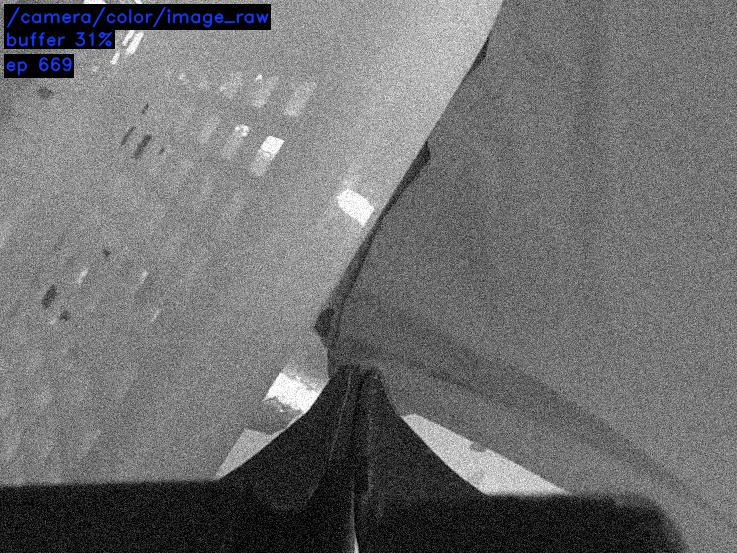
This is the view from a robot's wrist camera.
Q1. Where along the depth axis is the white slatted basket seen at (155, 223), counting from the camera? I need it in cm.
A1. 11

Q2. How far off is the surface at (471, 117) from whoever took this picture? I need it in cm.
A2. 19

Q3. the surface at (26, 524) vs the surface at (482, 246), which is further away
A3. surface at (482, 246)

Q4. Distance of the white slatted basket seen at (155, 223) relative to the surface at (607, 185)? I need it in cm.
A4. 19

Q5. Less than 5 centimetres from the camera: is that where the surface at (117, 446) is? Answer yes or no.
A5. No.

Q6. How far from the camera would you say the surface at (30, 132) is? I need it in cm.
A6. 15

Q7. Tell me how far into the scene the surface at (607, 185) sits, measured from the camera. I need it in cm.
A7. 22

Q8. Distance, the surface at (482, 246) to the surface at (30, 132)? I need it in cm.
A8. 15

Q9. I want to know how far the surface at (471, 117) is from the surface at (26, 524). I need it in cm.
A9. 19

